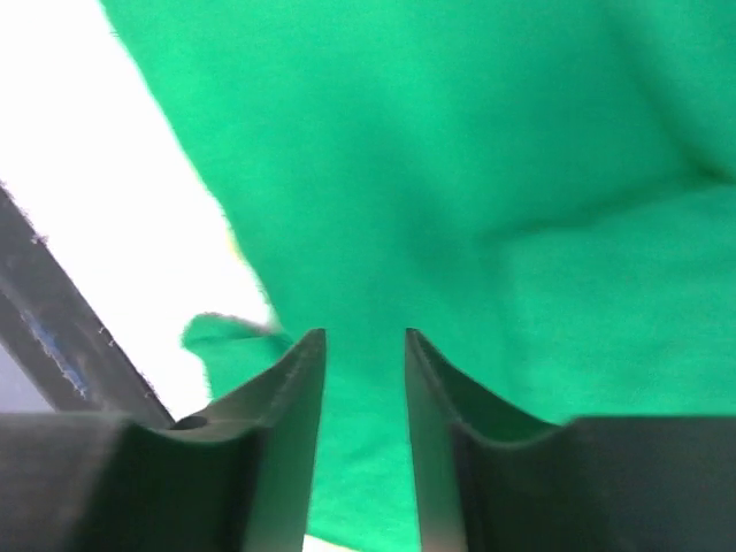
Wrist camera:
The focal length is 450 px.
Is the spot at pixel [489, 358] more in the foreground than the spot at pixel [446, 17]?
no
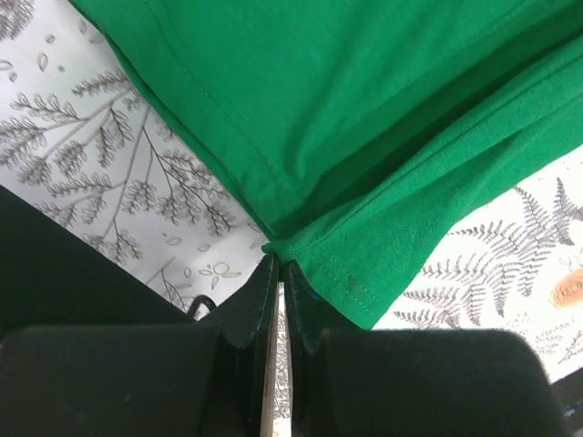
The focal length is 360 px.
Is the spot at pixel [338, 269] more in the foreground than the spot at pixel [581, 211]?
yes
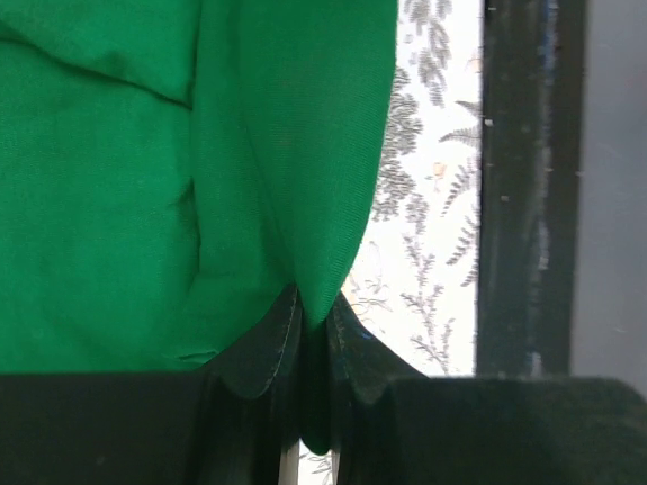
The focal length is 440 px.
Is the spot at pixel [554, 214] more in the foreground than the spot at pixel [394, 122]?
no
